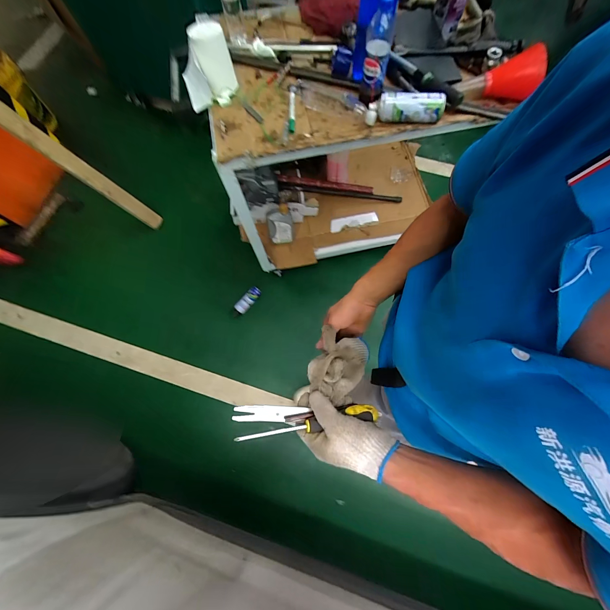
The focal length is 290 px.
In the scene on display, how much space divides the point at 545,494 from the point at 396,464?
0.534ft

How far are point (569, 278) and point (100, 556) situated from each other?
885 millimetres

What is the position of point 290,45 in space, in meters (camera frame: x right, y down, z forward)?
(-0.041, -0.771, 0.821)

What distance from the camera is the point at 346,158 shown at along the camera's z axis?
1.376 metres

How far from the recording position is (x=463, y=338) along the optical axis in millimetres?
261

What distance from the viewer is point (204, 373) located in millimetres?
1379

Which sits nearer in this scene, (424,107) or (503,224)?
(503,224)

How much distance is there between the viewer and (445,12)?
0.779 metres

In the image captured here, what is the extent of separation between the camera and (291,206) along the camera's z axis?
4.281ft

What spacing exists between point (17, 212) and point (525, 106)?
203.7 cm

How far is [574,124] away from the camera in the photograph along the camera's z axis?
177mm

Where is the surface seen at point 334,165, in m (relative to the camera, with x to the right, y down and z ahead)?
(0.152, -0.707, 1.413)

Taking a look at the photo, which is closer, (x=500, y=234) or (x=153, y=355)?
(x=500, y=234)

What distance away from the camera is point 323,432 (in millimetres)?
407

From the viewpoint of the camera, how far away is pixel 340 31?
87.3cm

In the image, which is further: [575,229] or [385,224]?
[385,224]

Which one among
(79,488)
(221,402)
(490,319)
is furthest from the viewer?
(221,402)

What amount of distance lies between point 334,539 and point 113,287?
5.802 feet

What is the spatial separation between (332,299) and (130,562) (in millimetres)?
1141

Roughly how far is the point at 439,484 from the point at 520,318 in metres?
0.255

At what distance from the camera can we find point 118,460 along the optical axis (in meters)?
1.065

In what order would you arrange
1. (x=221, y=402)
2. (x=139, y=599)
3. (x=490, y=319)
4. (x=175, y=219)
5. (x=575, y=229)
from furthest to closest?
(x=175, y=219) → (x=221, y=402) → (x=139, y=599) → (x=490, y=319) → (x=575, y=229)

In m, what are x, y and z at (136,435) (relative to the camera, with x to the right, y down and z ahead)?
(-0.634, 0.491, 1.127)
